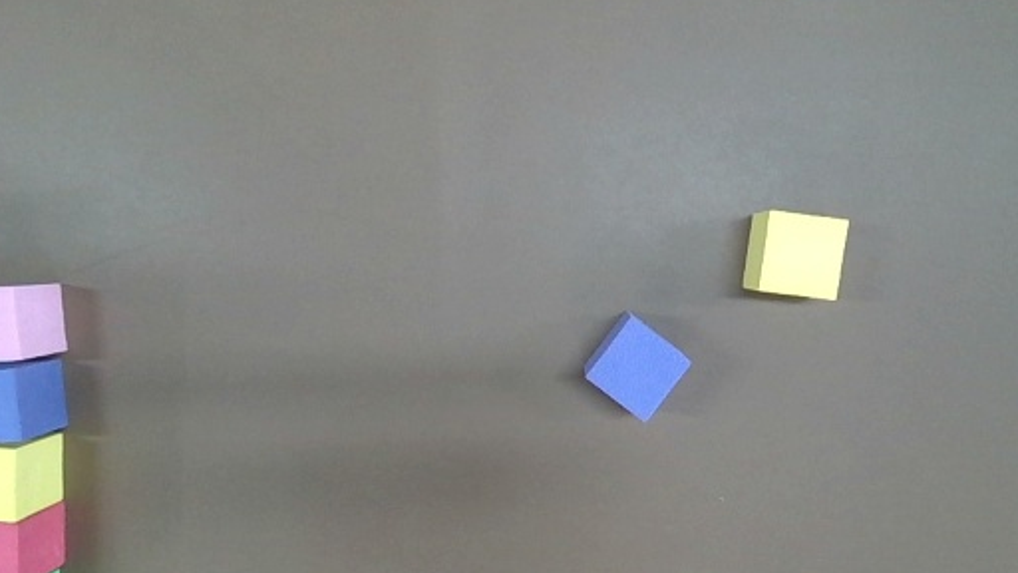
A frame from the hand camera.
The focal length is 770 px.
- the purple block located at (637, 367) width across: 6.7 centimeters
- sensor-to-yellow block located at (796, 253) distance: 58.1 centimeters
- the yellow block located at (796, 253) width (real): 7.3 centimeters
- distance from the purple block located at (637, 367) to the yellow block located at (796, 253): 14.8 centimeters
